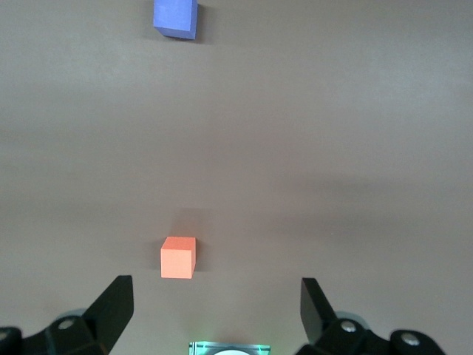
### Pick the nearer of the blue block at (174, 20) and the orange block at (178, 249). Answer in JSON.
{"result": "blue block"}

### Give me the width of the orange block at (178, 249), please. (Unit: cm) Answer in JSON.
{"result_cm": 6.8}

